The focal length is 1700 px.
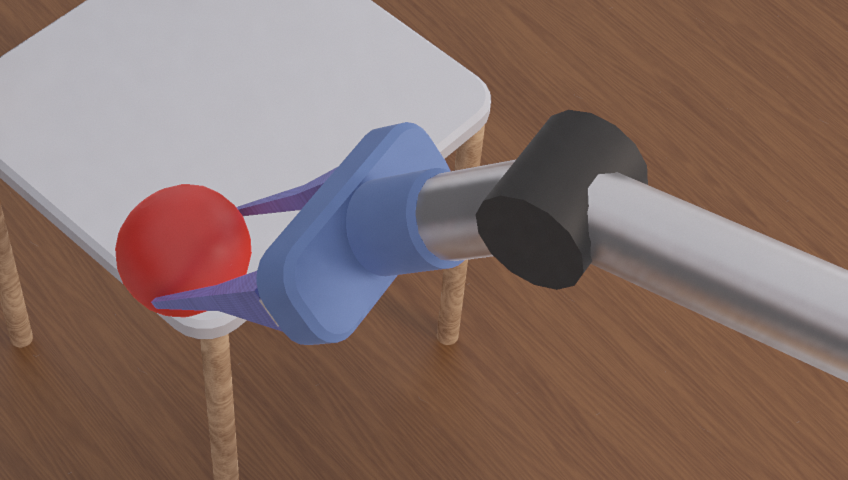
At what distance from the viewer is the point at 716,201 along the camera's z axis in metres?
2.333

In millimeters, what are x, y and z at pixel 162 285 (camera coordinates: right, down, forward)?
(-137, 24, 890)

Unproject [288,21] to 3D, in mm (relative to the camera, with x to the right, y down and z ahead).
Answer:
(-148, -239, 1863)

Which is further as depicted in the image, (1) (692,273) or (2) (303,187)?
(2) (303,187)

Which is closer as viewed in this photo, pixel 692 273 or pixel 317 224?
pixel 692 273

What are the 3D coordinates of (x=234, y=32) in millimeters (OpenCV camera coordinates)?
(-205, -225, 1849)

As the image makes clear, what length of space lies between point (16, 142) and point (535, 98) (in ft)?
2.952

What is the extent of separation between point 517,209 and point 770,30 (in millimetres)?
1906

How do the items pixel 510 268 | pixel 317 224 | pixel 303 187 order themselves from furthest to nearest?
pixel 303 187, pixel 317 224, pixel 510 268

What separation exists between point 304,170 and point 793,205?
0.866 metres

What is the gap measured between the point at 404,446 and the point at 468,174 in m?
1.353

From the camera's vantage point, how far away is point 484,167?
759mm

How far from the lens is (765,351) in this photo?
2192 mm

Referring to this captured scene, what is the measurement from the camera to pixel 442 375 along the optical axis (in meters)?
2.144

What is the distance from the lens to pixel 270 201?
3.001 ft

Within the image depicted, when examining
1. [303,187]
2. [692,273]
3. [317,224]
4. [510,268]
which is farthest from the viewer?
[303,187]

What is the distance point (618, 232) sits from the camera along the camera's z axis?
2.300ft

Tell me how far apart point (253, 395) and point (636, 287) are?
0.523 m

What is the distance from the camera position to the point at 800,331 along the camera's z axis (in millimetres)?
662

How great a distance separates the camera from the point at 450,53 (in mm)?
2470

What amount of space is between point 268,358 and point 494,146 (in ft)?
1.520

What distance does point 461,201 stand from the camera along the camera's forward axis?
75.2 centimetres
